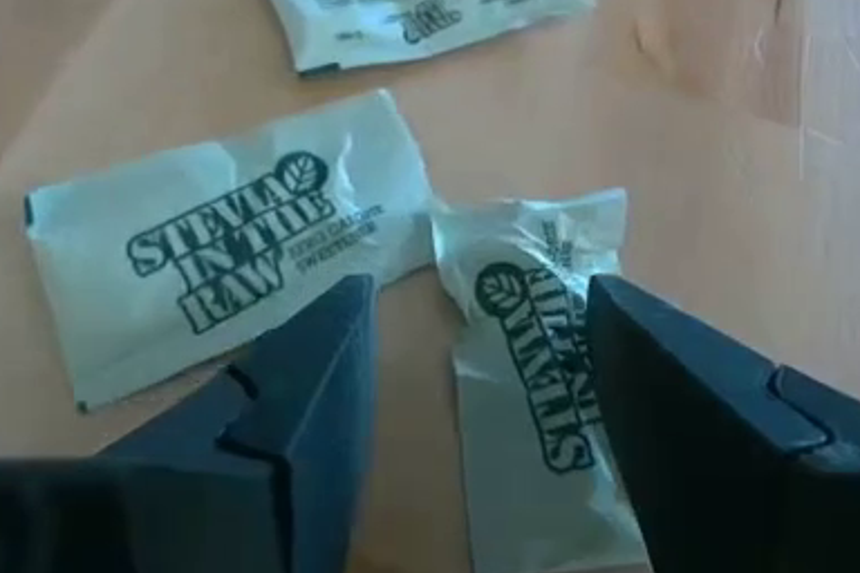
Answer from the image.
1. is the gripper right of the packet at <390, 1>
Yes.
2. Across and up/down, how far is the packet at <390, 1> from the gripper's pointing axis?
Left by 0.7 inches, up by 1.6 inches.
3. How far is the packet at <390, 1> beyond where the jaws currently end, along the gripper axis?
About 2.0 inches.
